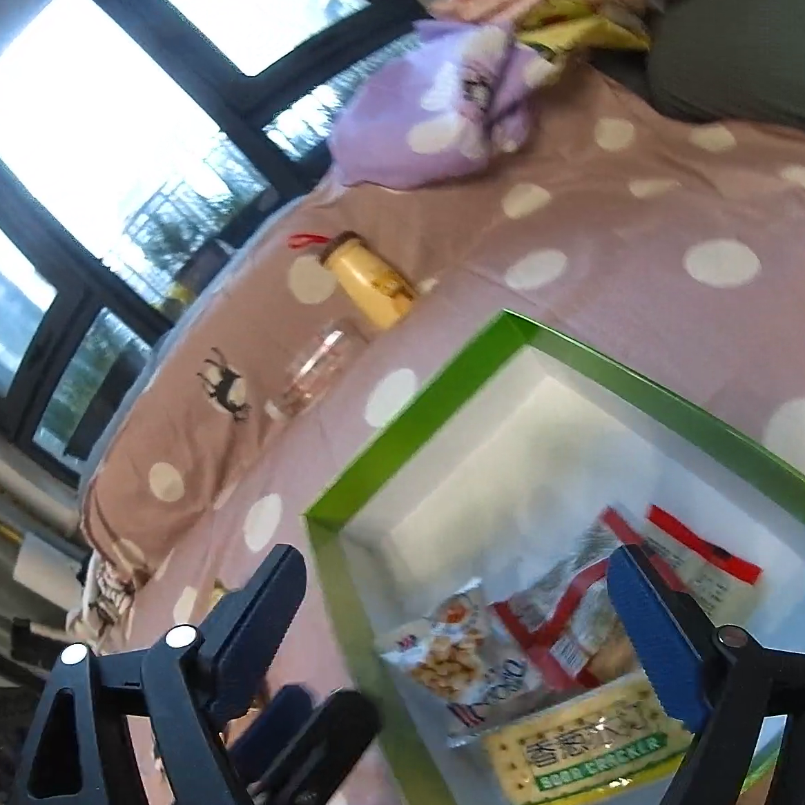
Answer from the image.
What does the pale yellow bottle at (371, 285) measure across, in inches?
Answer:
~2.6 inches
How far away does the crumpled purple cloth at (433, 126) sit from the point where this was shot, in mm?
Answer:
~420 millimeters
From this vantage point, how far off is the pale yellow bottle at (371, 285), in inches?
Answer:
~20.0 inches
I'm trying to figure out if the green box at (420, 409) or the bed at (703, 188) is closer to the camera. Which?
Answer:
The green box
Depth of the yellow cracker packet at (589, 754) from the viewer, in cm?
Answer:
~14.0 centimeters
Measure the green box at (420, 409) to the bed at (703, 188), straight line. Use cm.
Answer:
~39.4 centimeters
